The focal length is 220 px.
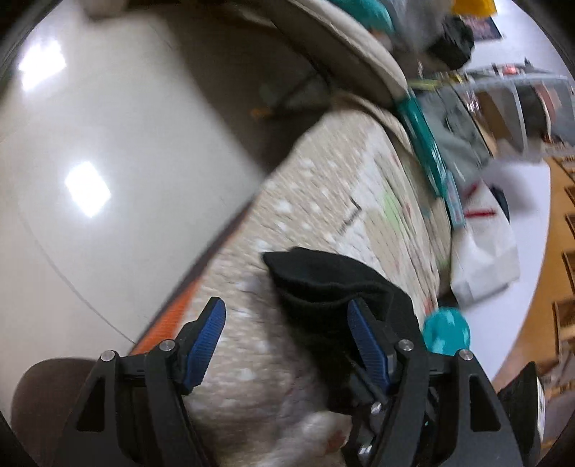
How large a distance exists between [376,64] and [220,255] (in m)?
0.473

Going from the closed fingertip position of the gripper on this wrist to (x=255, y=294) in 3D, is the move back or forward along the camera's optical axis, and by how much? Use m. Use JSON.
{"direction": "forward", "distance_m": 0.047}

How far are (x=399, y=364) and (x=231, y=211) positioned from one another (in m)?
0.506

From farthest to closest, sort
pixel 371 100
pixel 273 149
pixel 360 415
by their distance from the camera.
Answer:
pixel 273 149 > pixel 371 100 > pixel 360 415

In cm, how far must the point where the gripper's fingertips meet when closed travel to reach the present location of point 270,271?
5.4

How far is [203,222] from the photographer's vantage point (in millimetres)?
467

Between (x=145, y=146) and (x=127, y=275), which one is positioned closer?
(x=127, y=275)

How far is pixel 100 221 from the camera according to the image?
0.303 meters

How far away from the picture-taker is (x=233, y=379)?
13.9cm

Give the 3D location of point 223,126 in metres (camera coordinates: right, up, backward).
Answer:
(-0.172, 0.313, -0.525)

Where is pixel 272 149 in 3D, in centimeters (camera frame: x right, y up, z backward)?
(-4.3, 29.1, -65.3)

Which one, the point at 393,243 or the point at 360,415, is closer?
the point at 360,415

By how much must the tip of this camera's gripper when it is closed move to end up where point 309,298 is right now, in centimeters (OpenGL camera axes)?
(1.7, -0.5, -2.2)

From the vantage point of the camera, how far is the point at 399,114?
1.470ft

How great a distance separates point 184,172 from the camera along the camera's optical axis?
1.453ft

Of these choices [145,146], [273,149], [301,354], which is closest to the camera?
[301,354]

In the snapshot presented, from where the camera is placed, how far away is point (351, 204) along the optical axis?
0.866 feet

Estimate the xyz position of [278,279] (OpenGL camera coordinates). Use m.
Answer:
(-0.006, -0.029, -0.170)

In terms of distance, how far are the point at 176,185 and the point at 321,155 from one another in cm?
31.9

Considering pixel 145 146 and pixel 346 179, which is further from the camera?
pixel 145 146

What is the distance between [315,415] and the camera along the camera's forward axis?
159 mm

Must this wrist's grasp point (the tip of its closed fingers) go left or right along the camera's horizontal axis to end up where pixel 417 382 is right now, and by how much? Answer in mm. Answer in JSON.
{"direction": "right", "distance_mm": 41}

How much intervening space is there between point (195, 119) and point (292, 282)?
51.6cm

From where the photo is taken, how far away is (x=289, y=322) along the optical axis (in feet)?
0.578

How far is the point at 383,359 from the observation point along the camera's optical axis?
66 millimetres

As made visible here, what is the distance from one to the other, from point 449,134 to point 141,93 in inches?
39.17

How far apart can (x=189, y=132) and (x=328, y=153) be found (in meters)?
0.365
